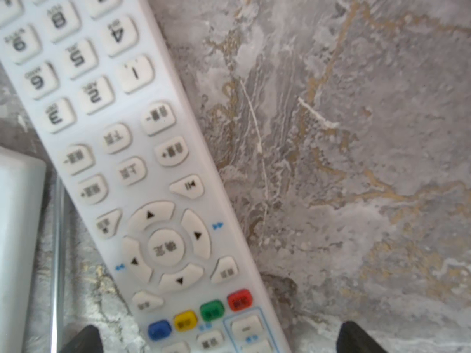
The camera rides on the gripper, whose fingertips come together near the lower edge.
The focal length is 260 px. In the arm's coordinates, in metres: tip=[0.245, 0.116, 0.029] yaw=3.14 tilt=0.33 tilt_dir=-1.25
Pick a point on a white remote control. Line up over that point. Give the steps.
White remote control: pixel (66, 17)
Spot straight below the gripper: (214, 339)
Offset right in the picture ~ -0.041 m
Offset up in the picture ~ 0.099 m
Picture right, in the arm's axes = (cos(yaw), sin(yaw)) = (cos(3.14), sin(3.14)) = (-1.000, 0.002)
Picture up, in the arm's axes = (-sin(yaw), cos(yaw)) = (-0.002, -1.000)
Move = offset right * picture right + offset up * picture up = -0.041 * (-1.000, 0.002) + 0.099 * (-0.002, -1.000) = (0.041, -0.099) m
Goal = tip + move = (0.245, 0.116) + (0.041, -0.099) = (0.286, 0.017) m
Length of the move = sqrt(0.041**2 + (-0.099)**2) = 0.107 m
Already lined up (within 0.02 m)? 0.107 >= 0.02, so no
